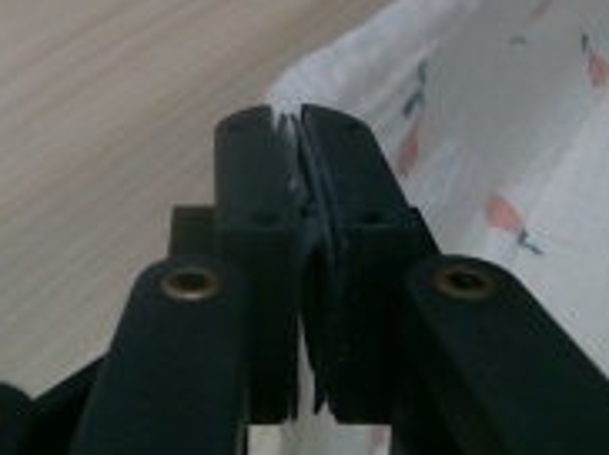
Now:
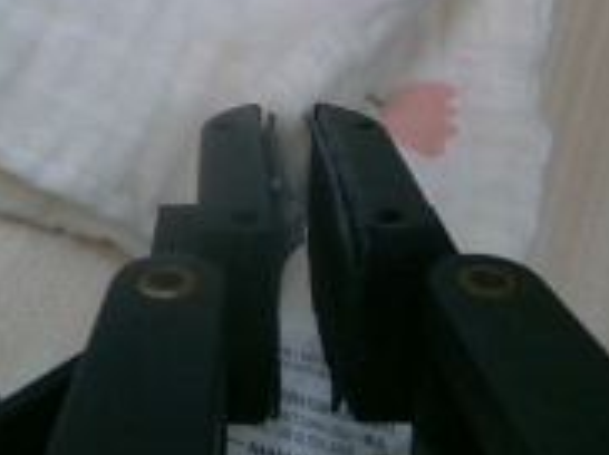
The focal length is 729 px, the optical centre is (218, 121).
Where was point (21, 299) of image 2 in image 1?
out of view
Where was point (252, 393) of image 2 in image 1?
on the gripper
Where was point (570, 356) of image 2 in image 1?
on the gripper
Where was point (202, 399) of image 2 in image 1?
on the gripper
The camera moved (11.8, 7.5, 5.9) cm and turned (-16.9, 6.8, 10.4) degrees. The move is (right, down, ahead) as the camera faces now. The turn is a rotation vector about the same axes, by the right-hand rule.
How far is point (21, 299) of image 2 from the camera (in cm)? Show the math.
Match in image 1: out of view, so can't triangulate
Depth by eye ≈ 12.0 cm
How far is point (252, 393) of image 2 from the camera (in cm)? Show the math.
Match in image 1: it moves with the camera, so can't triangulate
Depth by eye ≈ 7.6 cm
